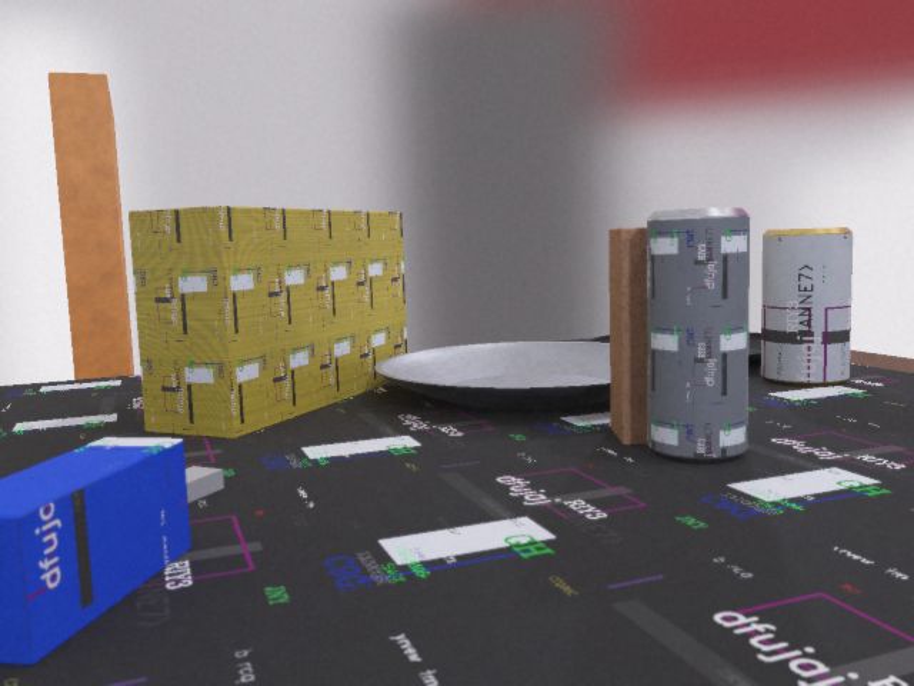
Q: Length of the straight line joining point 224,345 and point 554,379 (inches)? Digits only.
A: 11.3
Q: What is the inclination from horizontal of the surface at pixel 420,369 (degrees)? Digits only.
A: 26
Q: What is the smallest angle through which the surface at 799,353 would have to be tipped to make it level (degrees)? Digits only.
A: 90
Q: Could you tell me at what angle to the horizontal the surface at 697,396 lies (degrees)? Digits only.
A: 90
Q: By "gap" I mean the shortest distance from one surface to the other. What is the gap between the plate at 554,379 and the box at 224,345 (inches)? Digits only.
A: 0.4
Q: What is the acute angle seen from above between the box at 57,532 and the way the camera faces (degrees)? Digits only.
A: 11
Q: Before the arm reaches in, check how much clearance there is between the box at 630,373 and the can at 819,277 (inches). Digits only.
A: 7.5
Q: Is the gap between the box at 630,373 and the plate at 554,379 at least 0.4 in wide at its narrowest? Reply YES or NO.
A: YES
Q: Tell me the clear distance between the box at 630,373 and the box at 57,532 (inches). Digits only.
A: 10.0
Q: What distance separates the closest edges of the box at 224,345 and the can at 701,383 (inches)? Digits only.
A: 10.0
